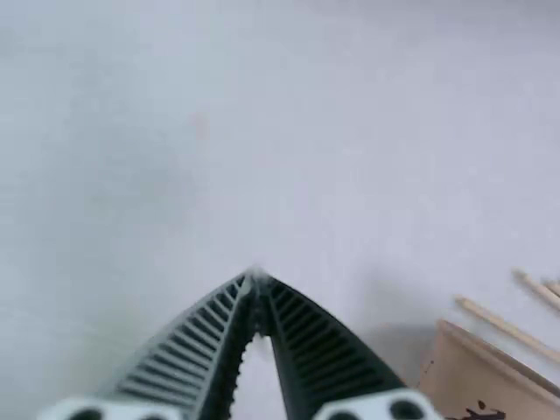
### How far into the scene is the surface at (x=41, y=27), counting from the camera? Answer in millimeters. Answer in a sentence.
The surface at (x=41, y=27) appears at a camera distance of 290 mm.

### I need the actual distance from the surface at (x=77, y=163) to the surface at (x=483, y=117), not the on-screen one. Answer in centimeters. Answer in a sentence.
In the real scene, the surface at (x=77, y=163) and the surface at (x=483, y=117) are separated by 26.3 cm, point to point.

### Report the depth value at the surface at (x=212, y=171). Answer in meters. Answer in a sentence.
The distance between the lens and the surface at (x=212, y=171) is 0.256 m.

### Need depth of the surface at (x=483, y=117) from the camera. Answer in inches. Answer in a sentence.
The surface at (x=483, y=117) sits 9.5 in from the camera.

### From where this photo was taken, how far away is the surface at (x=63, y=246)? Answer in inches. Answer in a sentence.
The surface at (x=63, y=246) is at a depth of 10.2 in.

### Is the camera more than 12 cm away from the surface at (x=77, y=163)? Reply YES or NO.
YES.

